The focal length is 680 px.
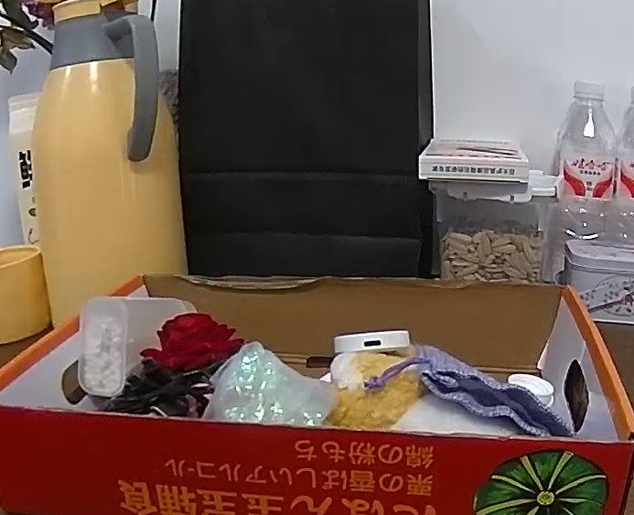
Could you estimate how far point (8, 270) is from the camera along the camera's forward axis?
23.64 inches

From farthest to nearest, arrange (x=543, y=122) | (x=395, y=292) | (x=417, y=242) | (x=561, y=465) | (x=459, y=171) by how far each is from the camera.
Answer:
(x=543, y=122) → (x=417, y=242) → (x=459, y=171) → (x=395, y=292) → (x=561, y=465)

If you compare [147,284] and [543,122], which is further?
[543,122]

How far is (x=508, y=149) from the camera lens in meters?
0.642

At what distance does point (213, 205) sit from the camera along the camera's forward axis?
0.710 m

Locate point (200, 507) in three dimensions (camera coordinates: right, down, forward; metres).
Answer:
(-0.056, 0.116, 0.302)

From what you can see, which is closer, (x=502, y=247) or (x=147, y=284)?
(x=147, y=284)

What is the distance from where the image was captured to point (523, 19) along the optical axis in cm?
68.7

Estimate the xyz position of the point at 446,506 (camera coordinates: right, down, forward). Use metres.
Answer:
(0.056, 0.106, 0.276)

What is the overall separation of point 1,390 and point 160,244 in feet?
0.930

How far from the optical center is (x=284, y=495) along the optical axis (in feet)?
0.955

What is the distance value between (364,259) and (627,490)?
434 millimetres

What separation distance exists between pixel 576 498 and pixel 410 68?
1.486ft

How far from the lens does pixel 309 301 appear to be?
50.9cm

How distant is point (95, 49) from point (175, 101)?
0.501 feet

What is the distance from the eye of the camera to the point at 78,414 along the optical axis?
299 millimetres

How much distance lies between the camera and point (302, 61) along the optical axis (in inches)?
25.85

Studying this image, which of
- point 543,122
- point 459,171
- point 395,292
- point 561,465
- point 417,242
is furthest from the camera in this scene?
point 543,122

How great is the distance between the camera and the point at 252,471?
0.289 m

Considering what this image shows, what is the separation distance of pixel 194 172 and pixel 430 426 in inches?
18.69

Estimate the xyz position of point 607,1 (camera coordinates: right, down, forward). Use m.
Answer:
(0.301, -0.292, 0.656)

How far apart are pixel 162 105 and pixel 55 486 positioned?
386 mm

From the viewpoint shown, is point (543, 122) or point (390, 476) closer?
point (390, 476)
